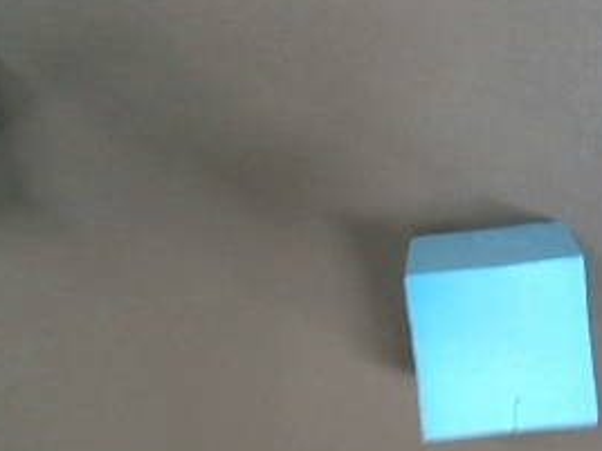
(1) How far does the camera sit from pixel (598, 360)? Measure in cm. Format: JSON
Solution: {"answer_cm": 34.3}
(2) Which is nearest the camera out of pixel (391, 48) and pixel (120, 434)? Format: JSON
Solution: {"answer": "pixel (391, 48)"}
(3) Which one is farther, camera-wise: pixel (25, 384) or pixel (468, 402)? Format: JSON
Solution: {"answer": "pixel (25, 384)"}
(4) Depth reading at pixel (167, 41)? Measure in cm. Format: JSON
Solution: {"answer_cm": 34.4}
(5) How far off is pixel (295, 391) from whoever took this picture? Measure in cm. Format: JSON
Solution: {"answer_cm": 36.5}
